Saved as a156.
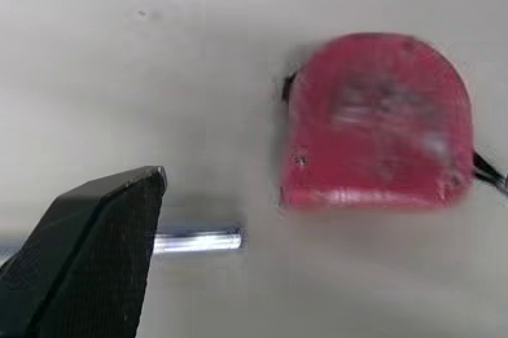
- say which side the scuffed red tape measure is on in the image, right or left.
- Right.
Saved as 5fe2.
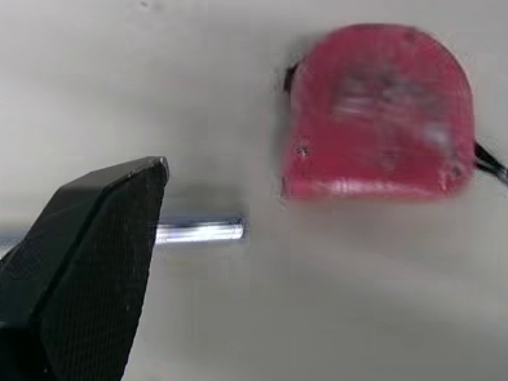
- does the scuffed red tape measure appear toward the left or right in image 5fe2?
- Right.
